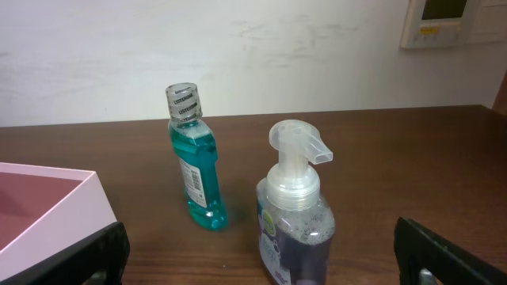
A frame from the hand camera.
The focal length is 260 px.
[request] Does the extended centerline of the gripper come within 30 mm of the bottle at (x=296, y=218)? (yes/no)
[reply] No
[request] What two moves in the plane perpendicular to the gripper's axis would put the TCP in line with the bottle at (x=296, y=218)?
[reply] Right 33 mm, then down 57 mm
